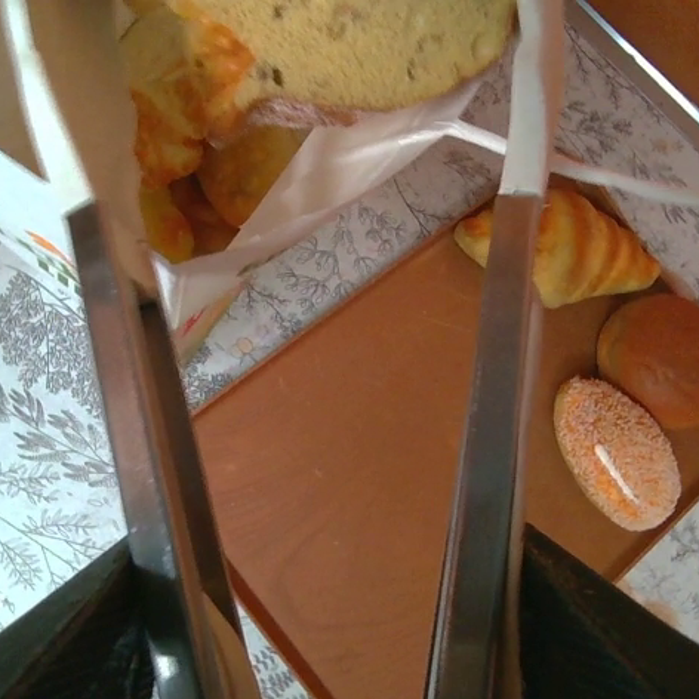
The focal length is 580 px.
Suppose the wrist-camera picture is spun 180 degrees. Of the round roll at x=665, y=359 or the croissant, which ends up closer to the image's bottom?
the croissant
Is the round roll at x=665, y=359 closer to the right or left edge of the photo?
right
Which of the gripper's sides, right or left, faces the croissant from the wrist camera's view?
right
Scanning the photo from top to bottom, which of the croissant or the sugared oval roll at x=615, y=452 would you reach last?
the sugared oval roll
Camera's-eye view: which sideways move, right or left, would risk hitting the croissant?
right
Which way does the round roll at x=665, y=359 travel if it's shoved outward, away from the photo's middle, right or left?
right
